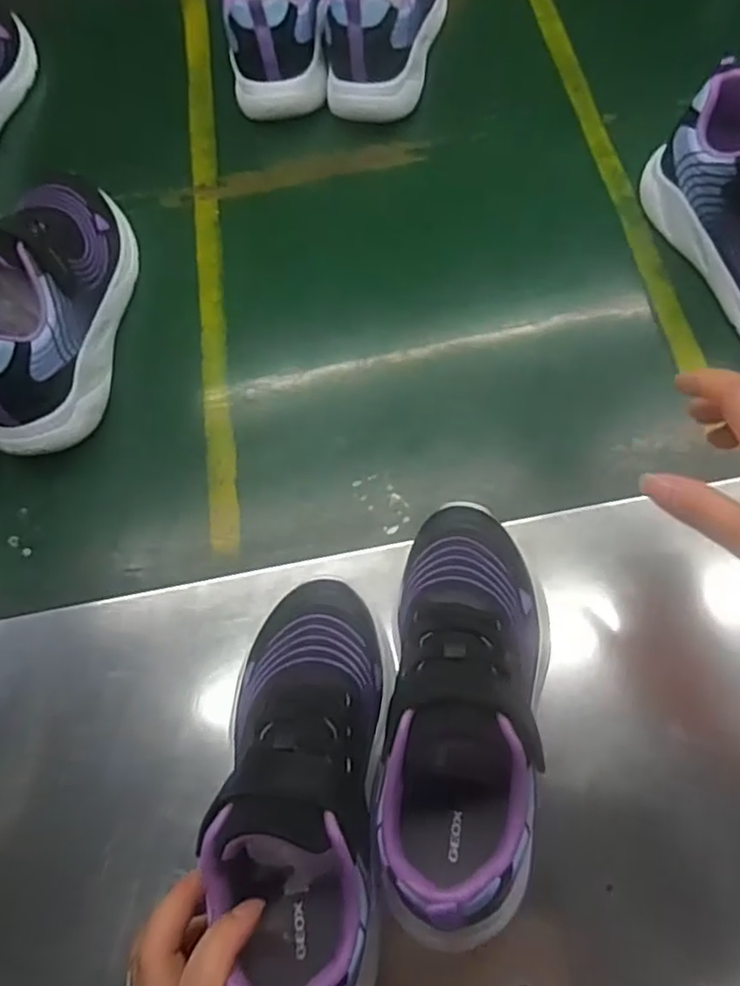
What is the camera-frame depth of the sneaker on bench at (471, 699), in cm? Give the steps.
Edge pixels: (485, 509), (437, 948)
Real span parallel to the image plane ≈ 22.8 cm
Apparent span = √((485 − 437)² + (948 − 509)²) = 442 px
Focal length ≈ 680 px
Depth = focal length × real span / apparent span = 680 × 22.8 / 442 = 35.1 cm
